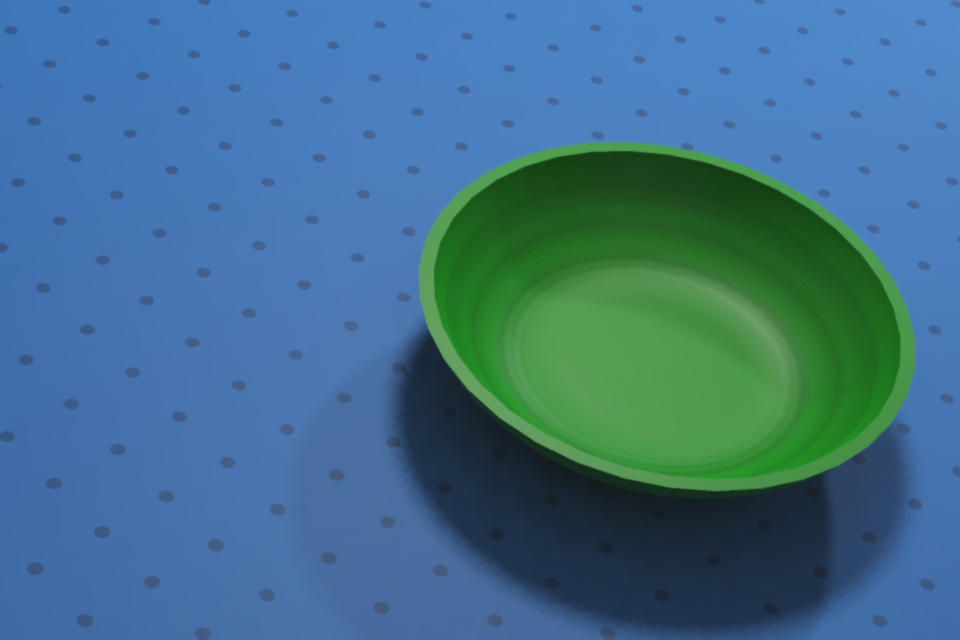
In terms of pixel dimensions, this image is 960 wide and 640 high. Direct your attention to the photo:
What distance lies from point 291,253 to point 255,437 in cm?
5.5

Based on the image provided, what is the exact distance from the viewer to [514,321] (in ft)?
1.576

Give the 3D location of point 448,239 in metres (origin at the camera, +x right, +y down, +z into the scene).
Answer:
(-0.006, -0.016, 0.473)

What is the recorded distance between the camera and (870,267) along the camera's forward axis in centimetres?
48.4

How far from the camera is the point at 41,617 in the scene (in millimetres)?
413

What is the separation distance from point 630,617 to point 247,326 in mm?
102

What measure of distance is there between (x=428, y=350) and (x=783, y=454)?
7.6cm

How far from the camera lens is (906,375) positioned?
0.461m

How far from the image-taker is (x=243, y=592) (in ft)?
1.391

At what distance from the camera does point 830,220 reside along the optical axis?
1.617 feet

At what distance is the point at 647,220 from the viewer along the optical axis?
502 millimetres

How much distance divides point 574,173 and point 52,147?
0.376ft

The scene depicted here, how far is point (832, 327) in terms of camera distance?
0.485m

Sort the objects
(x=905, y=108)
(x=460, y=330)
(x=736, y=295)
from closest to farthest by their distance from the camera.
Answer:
(x=460, y=330)
(x=736, y=295)
(x=905, y=108)

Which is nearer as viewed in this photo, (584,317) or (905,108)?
(584,317)

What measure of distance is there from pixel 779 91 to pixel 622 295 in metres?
0.095

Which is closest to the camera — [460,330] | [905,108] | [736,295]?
[460,330]

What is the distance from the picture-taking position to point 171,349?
0.467 m

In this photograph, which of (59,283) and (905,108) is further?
(905,108)

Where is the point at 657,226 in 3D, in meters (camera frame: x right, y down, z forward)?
(0.039, -0.020, 0.502)

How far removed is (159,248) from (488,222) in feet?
0.229

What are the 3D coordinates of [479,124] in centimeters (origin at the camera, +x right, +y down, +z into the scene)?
(0.0, -4.5, 53.4)
